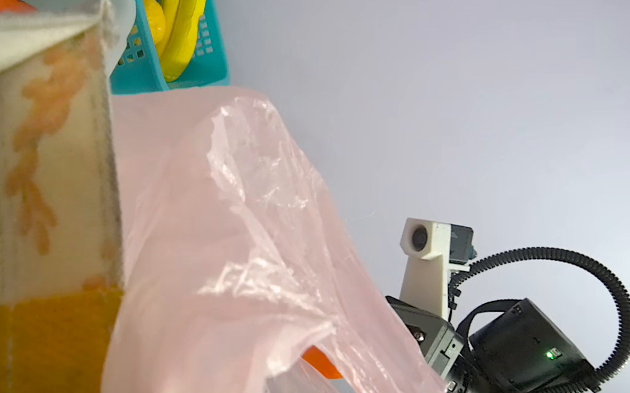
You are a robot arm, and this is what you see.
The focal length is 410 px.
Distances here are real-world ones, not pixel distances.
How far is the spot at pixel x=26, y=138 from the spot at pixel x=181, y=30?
53 cm

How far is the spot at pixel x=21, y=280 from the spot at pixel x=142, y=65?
35 cm

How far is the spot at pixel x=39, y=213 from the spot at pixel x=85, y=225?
1 cm

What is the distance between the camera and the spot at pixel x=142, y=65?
38 cm

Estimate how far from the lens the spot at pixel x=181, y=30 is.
55 cm

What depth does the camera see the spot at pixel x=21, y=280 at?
8 cm

